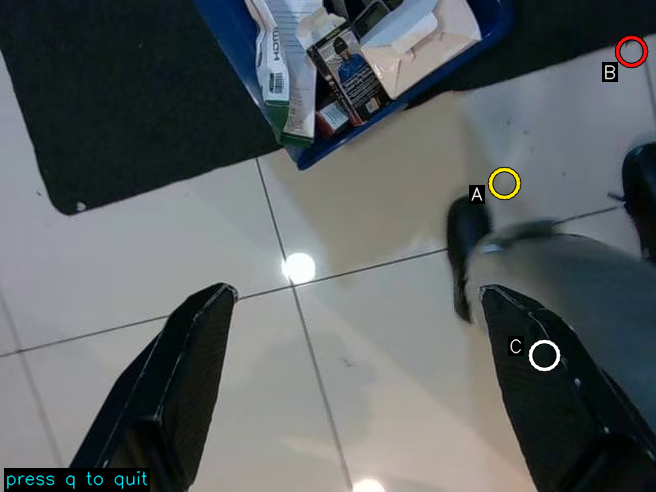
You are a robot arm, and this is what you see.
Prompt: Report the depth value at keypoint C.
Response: 3 inches

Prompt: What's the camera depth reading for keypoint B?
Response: 22 inches

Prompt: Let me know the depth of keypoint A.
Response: 24 inches

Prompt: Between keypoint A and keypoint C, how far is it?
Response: 23 inches

